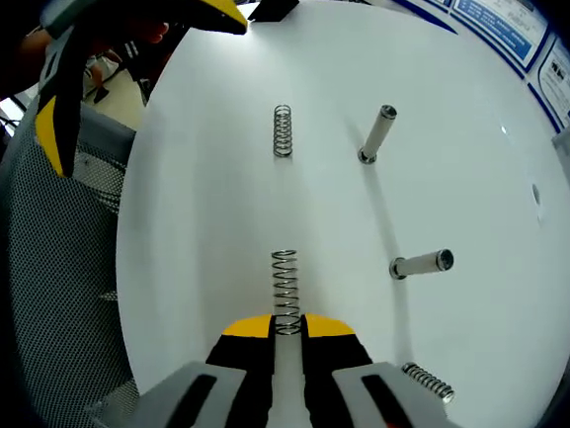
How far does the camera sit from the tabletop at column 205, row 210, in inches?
6.2 in.
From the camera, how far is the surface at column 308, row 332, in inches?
3.3 in.
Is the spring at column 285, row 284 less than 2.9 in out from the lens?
Nope.
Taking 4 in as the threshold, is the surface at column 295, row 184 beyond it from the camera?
Yep.
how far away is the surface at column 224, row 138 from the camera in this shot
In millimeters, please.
179 mm.
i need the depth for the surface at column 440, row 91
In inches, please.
7.9 in.
